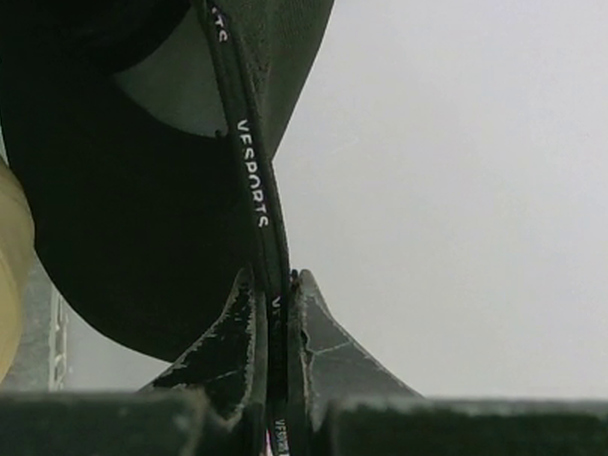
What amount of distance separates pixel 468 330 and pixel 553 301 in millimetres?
84

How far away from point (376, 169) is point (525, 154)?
161mm

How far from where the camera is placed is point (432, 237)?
0.632 meters

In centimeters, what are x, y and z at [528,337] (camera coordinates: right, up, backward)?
(21.5, -10.5, -56.7)

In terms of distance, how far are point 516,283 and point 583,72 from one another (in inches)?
8.96

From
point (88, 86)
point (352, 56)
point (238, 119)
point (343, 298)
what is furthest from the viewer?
point (352, 56)

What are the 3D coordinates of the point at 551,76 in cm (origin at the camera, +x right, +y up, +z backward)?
(25.9, 15.9, -61.6)

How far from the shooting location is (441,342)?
601 millimetres

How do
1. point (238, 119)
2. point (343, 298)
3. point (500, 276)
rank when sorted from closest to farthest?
1. point (238, 119)
2. point (500, 276)
3. point (343, 298)

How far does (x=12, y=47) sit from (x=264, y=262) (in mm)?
144

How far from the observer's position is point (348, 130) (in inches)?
27.79

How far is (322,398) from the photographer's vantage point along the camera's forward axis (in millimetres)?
72

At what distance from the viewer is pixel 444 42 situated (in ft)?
2.225

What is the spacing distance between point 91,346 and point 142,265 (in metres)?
0.613

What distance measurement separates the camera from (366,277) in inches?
25.67

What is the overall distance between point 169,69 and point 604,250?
48.5 cm

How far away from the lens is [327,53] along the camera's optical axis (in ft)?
2.443

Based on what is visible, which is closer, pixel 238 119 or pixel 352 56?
pixel 238 119

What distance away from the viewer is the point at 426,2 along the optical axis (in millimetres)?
700

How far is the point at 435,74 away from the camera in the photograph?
674mm

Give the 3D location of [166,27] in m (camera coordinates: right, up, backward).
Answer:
(-0.048, 0.070, -0.202)

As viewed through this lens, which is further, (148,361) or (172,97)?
(148,361)

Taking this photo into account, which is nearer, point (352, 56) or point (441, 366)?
point (441, 366)
